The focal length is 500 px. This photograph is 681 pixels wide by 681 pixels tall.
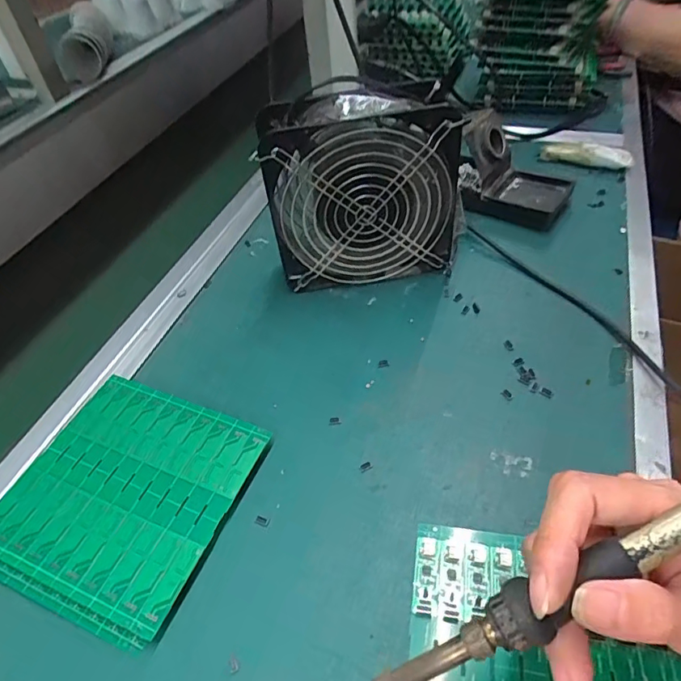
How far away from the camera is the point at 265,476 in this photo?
0.336 m

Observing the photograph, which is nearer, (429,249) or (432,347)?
(432,347)

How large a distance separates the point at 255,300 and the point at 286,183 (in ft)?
0.383

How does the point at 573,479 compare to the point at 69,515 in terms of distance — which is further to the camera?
the point at 69,515

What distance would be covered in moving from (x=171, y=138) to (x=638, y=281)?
0.616 metres

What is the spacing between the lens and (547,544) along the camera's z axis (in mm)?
182

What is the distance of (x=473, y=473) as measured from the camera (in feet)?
1.070

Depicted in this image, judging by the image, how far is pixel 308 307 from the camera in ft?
1.437

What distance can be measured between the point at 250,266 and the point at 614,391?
0.332 m

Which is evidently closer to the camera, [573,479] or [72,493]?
[573,479]

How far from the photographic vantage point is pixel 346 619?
0.274m

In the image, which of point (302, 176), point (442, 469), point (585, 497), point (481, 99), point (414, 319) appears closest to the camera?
point (585, 497)

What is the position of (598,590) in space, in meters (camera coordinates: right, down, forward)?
(0.087, 0.085, 0.169)

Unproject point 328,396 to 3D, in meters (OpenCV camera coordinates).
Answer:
(-0.009, 0.042, 0.372)

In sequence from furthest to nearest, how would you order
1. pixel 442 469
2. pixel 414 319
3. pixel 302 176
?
pixel 414 319, pixel 302 176, pixel 442 469

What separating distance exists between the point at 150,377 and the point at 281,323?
11.6 cm

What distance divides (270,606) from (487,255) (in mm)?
341

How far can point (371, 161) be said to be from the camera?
1.216 feet

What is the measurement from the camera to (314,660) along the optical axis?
26.2cm

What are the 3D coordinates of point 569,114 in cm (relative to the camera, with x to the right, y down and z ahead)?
(28.7, -28.3, 62.6)

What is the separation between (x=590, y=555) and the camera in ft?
0.607

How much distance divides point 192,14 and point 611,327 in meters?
1.122

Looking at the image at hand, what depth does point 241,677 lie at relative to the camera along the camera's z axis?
0.257 m
